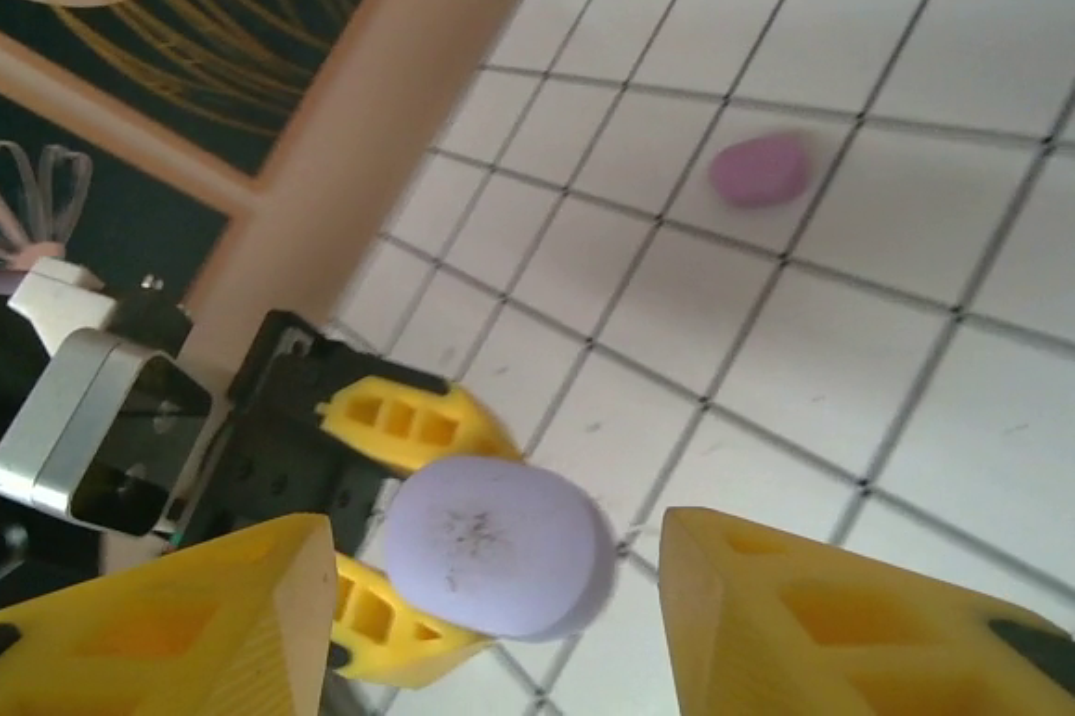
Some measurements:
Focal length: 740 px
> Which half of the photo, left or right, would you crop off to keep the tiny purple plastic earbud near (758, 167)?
Left
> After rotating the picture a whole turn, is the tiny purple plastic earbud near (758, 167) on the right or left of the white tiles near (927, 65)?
Left
